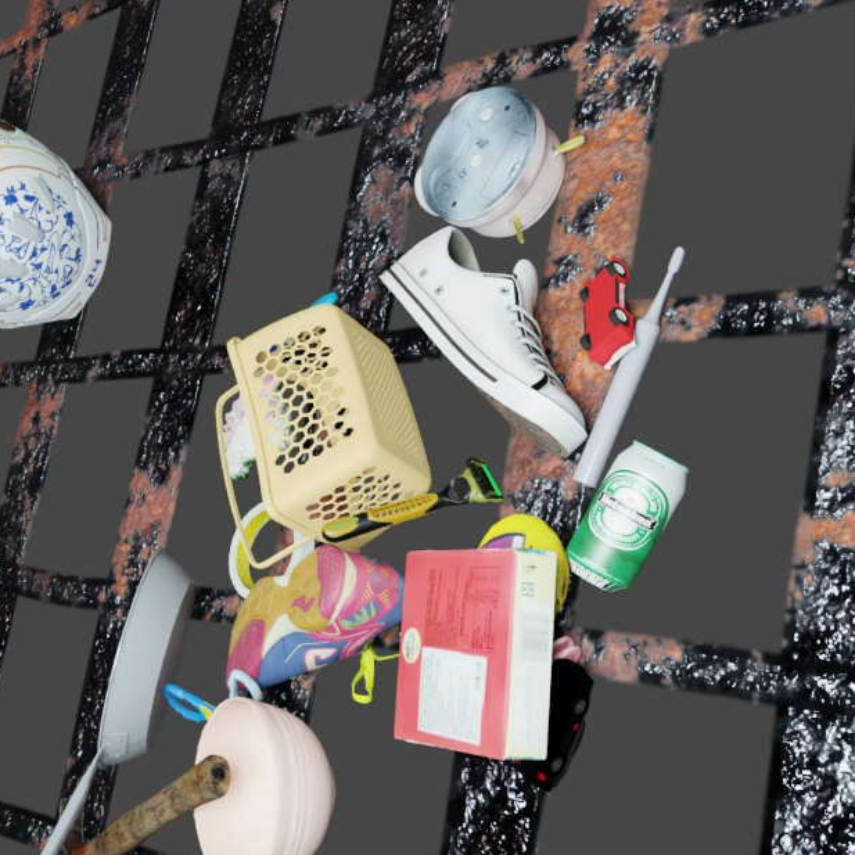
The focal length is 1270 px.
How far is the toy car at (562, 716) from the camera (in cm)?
89.4
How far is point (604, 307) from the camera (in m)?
0.941
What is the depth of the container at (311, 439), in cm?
107.2
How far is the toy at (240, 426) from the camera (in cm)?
120.1
